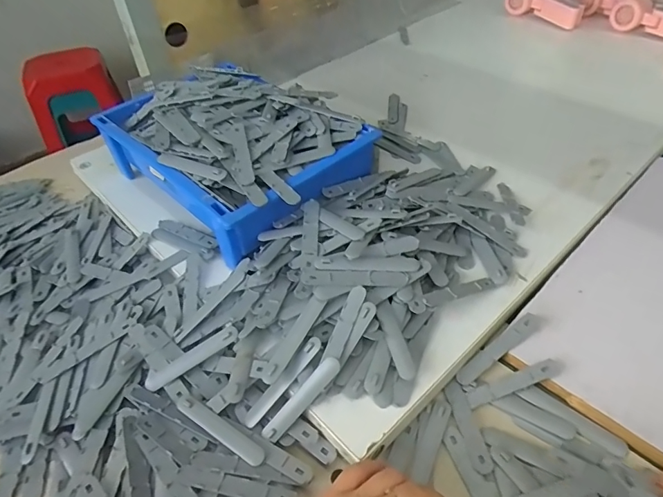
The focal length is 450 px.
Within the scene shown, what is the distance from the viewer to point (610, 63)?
78.4cm

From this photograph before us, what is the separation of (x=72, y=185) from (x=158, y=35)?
25.0 cm

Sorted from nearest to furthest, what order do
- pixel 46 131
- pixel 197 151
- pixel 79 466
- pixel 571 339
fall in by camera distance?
pixel 79 466 → pixel 571 339 → pixel 197 151 → pixel 46 131

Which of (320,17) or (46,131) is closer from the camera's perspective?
(320,17)

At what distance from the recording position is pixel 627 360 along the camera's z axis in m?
0.40

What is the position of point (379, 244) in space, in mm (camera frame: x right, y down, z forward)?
(46, -4, 426)

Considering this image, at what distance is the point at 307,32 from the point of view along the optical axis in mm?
838

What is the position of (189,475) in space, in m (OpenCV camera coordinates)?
(-0.109, 0.175, 0.347)

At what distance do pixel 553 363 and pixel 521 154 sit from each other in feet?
1.03

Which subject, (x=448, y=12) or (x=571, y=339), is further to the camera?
(x=448, y=12)

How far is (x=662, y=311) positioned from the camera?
1.402ft

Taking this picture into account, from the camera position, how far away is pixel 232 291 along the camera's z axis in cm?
42.8

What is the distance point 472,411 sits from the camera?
388 millimetres

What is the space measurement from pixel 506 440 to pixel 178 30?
70.0 cm

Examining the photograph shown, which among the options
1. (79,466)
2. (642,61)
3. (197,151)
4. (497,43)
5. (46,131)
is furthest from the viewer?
(46,131)

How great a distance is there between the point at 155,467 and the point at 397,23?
0.88 metres

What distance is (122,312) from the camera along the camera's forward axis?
0.45m

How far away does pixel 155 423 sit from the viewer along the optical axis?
383mm

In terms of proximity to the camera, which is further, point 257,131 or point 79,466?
point 257,131

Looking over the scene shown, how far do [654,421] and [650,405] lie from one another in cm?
1.3

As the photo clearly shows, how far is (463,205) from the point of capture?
0.51 metres

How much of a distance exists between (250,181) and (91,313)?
220mm

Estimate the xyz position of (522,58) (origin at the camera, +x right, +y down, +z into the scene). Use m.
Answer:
(0.353, -0.351, 0.831)
